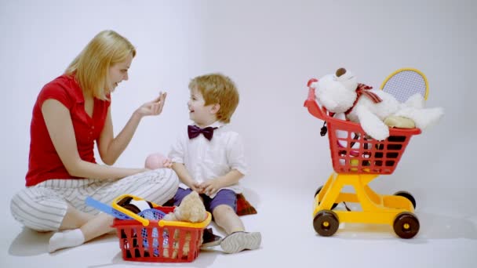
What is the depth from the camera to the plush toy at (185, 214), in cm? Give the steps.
Opposite edges: (198, 192), (164, 256)
Physical size across the view ≈ 27.3 cm
Size in pixels = √((198 - 164)² + (256 - 192)²) = 72 px
Focal length ≈ 500 px
Depth = focal length × physical size / size in pixels = 500 × 27.3 / 72 = 189.6 cm
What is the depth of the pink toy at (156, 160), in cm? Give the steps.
Opposite edges: (144, 165), (171, 161)
Physical size across the view ≈ 13.8 cm
Size in pixels = √((171 - 144)² + (165 - 161)²) = 27 px
Depth = focal length × physical size / size in pixels = 500 × 13.8 / 27 = 255.6 cm
